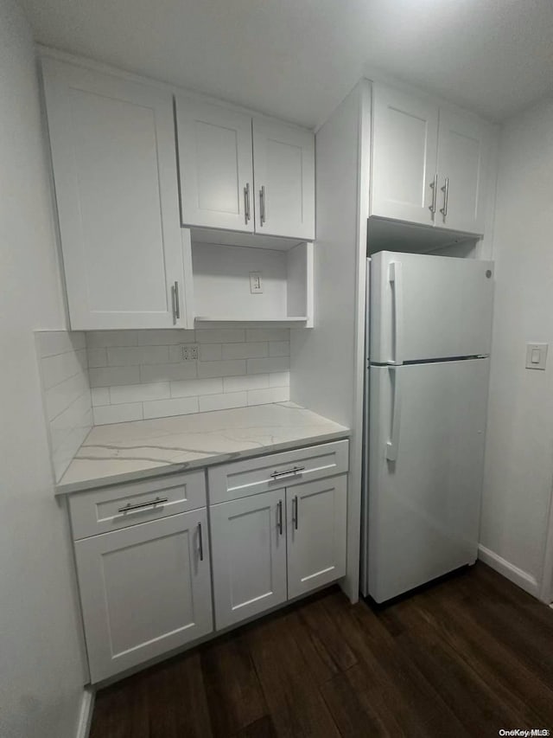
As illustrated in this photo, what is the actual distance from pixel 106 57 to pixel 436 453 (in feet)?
7.28

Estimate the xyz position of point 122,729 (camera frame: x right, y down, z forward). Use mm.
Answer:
(-546, 1275, 1028)

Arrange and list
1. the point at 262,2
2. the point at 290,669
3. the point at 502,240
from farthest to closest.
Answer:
the point at 502,240 > the point at 290,669 > the point at 262,2

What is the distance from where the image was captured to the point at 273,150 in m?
1.44

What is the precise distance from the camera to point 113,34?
3.34ft

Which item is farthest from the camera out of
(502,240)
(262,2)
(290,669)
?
(502,240)

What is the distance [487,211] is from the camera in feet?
5.15

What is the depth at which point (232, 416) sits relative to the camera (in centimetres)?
169

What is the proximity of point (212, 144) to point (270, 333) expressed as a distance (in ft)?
3.35

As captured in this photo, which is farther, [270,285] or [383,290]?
[270,285]

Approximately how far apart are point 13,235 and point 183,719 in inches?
66.7

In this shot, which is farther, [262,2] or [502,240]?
[502,240]

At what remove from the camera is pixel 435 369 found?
1.40 m

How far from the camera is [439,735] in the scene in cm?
100

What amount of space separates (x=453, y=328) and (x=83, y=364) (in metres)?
1.83

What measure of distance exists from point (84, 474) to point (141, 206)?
109 centimetres

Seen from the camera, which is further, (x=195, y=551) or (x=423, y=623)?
(x=423, y=623)

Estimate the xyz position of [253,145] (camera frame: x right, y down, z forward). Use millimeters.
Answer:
(-111, -1078, 1405)

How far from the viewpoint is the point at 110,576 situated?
106 centimetres

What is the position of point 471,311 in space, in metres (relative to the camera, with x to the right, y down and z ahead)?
(0.99, -0.29, 1.47)

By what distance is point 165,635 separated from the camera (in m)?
1.17

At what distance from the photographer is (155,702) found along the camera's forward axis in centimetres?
111

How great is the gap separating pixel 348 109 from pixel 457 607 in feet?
8.02
